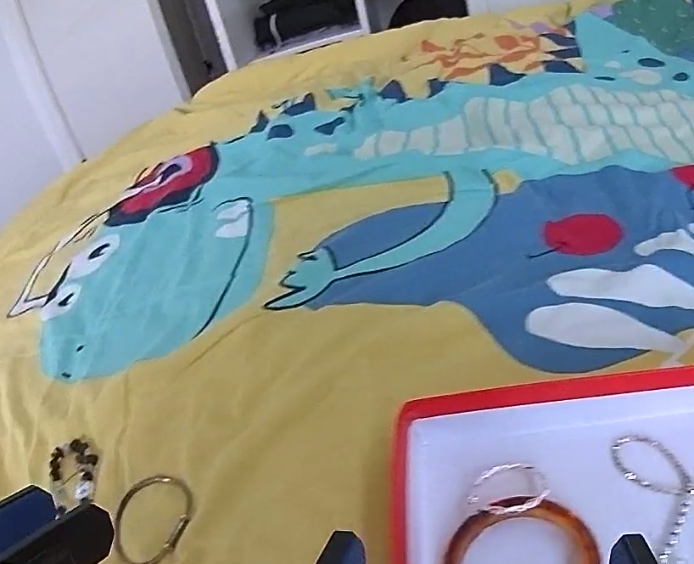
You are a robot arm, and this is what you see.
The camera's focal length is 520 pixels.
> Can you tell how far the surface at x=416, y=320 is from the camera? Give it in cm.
35.0 cm
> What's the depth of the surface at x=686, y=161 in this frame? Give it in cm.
41.5 cm
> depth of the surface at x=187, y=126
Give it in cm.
95.1 cm
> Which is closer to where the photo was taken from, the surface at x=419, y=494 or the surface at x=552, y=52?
the surface at x=419, y=494
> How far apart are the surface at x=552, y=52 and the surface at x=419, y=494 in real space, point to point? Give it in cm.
71.1 cm
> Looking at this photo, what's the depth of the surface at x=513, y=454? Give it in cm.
25.6 cm
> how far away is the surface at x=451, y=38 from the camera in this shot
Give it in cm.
91.7 cm
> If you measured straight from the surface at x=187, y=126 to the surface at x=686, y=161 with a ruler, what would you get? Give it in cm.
84.0 cm
